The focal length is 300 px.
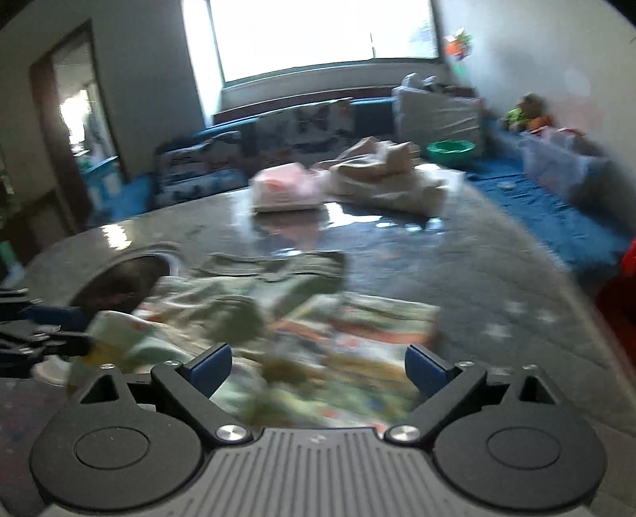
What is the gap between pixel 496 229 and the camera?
34.6 centimetres

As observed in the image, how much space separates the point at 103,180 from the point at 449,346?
387.4 cm

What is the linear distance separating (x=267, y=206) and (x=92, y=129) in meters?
4.325

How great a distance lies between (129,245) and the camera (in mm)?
497

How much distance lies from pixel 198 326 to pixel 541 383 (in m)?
0.248

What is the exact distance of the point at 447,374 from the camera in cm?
9.2

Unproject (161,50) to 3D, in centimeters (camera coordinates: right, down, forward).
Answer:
(-112.2, -161.9, 142.5)

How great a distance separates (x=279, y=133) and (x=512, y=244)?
5.549 ft

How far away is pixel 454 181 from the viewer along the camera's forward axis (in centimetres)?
48.5

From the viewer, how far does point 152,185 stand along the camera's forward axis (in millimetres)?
1719

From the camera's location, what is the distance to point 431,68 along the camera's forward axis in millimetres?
2092

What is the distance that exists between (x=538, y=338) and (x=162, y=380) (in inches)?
10.79

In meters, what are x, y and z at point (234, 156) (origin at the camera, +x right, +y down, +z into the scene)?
(-0.542, -0.775, 1.756)

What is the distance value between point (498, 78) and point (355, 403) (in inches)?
91.52

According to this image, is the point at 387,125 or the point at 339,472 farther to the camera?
the point at 387,125

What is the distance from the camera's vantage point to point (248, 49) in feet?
6.794

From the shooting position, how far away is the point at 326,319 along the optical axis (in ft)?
0.839

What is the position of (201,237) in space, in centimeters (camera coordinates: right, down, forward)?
(-19.3, -6.4, 45.8)

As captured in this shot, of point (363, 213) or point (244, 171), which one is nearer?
point (363, 213)

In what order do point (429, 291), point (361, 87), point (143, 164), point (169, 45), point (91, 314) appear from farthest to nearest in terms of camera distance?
point (361, 87) > point (143, 164) > point (169, 45) > point (91, 314) > point (429, 291)

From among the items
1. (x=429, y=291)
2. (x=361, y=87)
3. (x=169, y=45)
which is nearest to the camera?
(x=429, y=291)

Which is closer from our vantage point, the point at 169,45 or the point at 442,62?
the point at 169,45

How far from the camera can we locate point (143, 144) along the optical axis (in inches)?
71.65
